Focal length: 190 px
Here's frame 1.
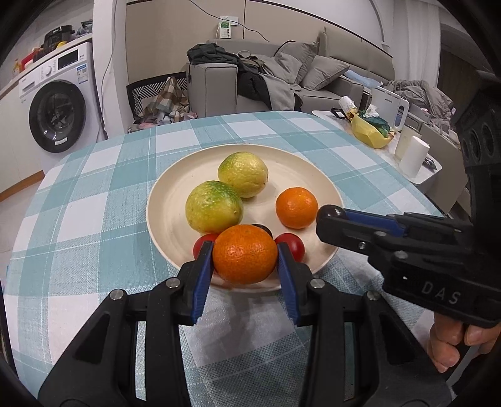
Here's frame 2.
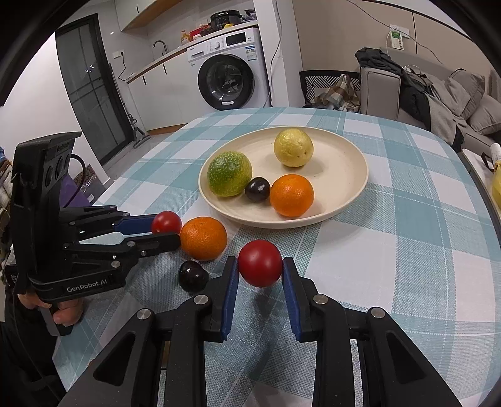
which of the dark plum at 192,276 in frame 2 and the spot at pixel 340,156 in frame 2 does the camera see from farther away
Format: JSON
{"estimate": "spot at pixel 340,156 in frame 2"}
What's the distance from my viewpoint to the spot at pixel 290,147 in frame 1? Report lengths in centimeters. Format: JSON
{"estimate_cm": 33.4}
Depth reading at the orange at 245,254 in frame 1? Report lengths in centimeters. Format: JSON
{"estimate_cm": 10.7}
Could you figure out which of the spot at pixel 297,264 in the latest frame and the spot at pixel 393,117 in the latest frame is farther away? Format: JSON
{"estimate": "spot at pixel 393,117 in the latest frame"}
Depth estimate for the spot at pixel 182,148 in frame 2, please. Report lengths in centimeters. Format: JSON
{"estimate_cm": 32.8}
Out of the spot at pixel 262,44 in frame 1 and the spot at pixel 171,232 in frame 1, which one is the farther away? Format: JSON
{"estimate": "spot at pixel 262,44 in frame 1"}
